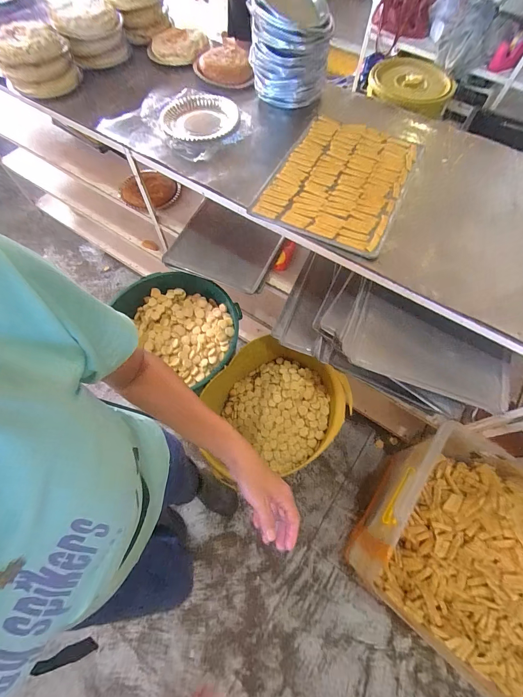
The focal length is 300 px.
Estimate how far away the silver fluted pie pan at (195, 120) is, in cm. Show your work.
Edge pixels: (160, 117), (240, 117)
Actual size ≈ 23.3 cm
Apparent size = 240 - 160 = 80 px
Depth = focal length × actual size / apparent size = 300 × 23.3 / 80 = 87.4 cm
